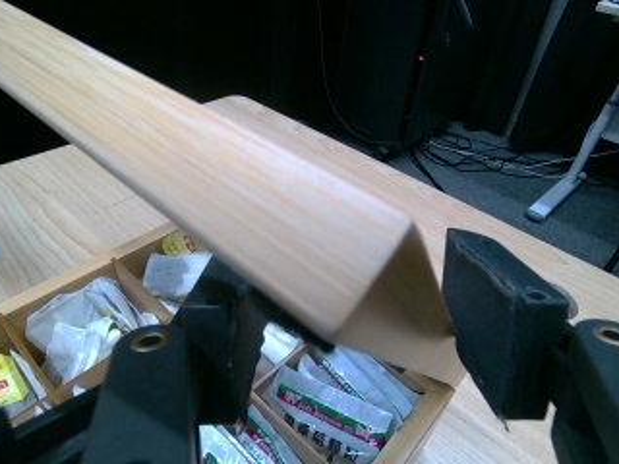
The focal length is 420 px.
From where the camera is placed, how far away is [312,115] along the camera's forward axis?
1901 millimetres

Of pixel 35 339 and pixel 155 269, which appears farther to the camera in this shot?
pixel 155 269

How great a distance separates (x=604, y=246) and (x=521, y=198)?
37.4cm

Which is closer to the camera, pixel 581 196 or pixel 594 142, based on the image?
pixel 594 142

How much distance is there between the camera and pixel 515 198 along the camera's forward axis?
181.8 centimetres

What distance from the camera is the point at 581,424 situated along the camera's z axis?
0.06 meters

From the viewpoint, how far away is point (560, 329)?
69 mm

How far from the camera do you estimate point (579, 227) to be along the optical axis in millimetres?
1683

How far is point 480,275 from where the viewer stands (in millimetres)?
81

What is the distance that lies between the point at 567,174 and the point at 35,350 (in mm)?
2064

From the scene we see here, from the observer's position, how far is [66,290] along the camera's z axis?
0.27 metres

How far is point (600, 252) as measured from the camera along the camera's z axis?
5.121ft

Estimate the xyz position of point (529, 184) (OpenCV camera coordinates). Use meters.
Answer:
(1.019, -0.220, 1.922)

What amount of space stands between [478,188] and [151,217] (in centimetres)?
170.8

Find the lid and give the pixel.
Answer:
(198,153)

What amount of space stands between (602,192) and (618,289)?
6.018ft

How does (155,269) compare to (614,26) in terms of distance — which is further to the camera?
(614,26)

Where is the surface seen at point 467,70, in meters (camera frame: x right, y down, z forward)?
(0.798, -0.817, 2.103)
